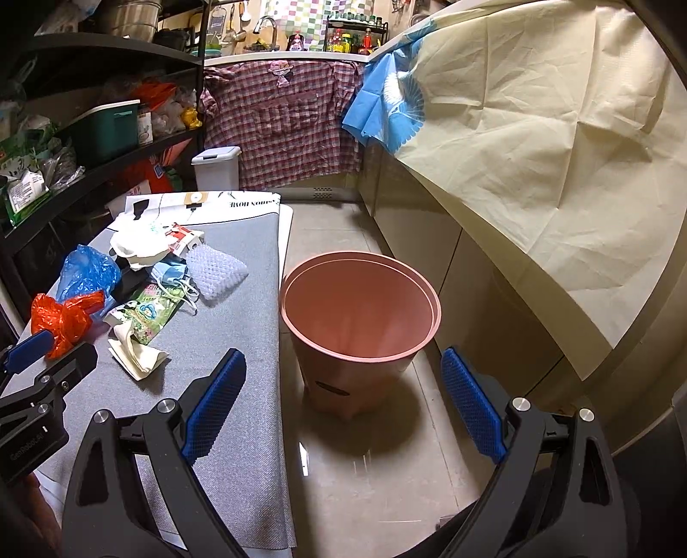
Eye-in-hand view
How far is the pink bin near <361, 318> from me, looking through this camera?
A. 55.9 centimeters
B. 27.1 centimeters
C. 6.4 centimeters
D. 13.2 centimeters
A. 55.9 centimeters
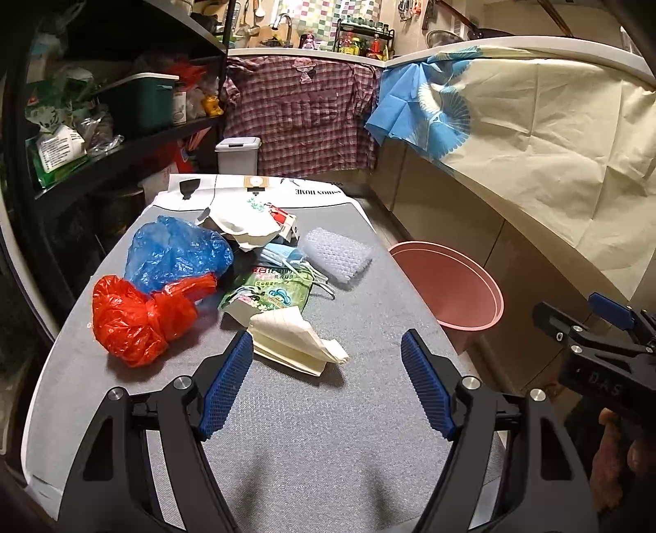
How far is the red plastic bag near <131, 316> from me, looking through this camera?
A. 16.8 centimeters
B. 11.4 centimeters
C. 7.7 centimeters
A. 16.8 centimeters
